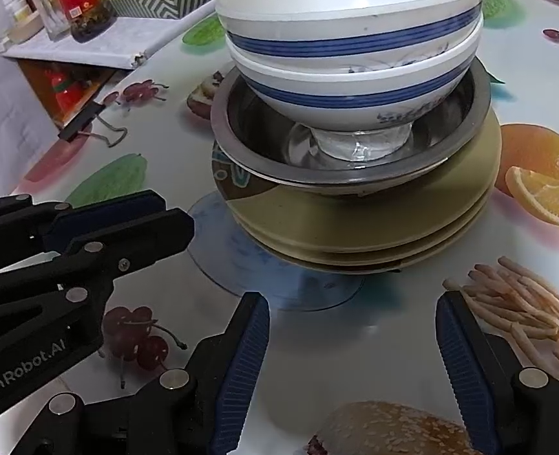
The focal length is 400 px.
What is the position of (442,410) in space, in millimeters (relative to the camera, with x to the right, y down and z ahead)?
(62, 74, 137)

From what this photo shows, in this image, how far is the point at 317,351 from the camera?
0.167m

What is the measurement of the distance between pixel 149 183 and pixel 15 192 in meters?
0.171

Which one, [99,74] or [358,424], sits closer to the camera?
[358,424]

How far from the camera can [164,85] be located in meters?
0.335

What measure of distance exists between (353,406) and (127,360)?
11.4 centimetres

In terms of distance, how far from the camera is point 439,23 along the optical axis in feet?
0.347

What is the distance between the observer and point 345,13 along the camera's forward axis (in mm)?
103

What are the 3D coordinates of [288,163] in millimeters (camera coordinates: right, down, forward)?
(4, -32, 197)

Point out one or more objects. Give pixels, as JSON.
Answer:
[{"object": "steel dish", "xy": [247, 142]}]

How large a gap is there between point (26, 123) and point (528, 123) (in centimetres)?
115.7

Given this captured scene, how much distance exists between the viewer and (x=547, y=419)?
5.6cm

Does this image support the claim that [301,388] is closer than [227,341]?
No

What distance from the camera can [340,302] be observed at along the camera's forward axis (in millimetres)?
178

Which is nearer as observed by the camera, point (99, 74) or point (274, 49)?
point (274, 49)

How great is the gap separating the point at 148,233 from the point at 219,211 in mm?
82

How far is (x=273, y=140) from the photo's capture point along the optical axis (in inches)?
7.81

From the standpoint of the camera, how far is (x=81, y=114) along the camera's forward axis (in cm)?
35.0
